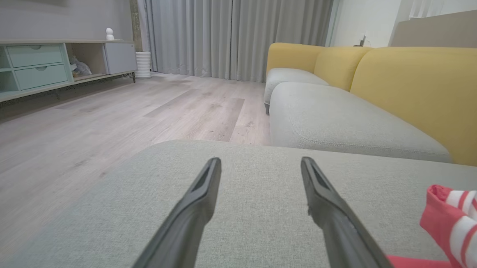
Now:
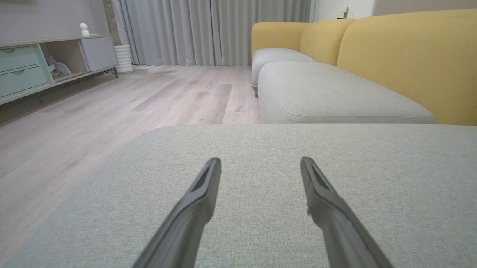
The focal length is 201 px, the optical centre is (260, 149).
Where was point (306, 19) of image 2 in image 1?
[323, 43]
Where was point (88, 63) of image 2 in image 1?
[108, 66]
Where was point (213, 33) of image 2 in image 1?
[231, 48]
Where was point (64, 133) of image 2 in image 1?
[76, 132]
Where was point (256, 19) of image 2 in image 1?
[274, 39]
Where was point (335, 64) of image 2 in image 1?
[349, 89]
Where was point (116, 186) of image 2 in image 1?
[119, 203]
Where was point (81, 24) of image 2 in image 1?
[107, 29]
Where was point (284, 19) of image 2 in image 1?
[301, 40]
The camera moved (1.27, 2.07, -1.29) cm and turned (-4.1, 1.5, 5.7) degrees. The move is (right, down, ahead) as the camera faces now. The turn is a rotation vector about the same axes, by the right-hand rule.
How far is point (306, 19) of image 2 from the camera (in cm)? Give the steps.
Same point in image 1: (323, 43)
Lens distortion: small
With the camera's turn undone = (323, 43) rotated by (4.1, -1.5, -5.7) degrees = (308, 19)
Shift in x = 308 − 306 = 2 px, too small to triangulate
Depth ≈ 330.9 cm
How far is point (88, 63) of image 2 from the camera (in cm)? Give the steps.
Same point in image 1: (108, 66)
Lens distortion: too large to triangulate
Depth ≈ 198.4 cm
